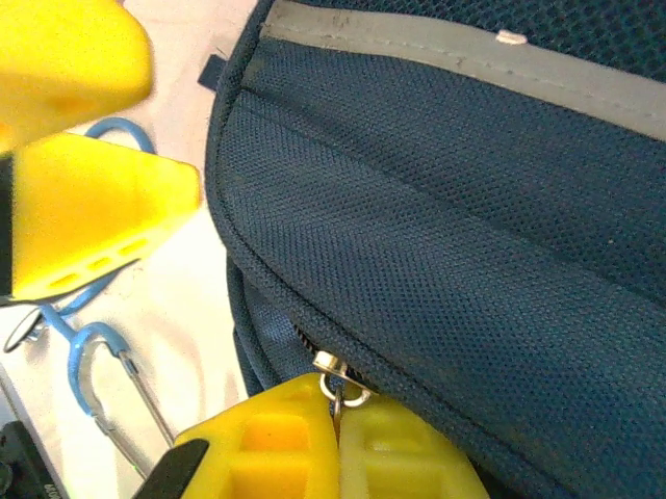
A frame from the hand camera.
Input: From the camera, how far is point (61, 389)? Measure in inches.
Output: ~13.3 inches
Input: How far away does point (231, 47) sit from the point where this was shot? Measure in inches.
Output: ~12.1 inches
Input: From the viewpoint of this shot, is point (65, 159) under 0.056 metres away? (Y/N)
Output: N
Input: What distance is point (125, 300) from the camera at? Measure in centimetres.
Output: ~31.9 centimetres
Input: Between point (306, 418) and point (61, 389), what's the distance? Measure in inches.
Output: ~14.1 inches
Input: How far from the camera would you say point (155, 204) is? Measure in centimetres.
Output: ~12.9 centimetres
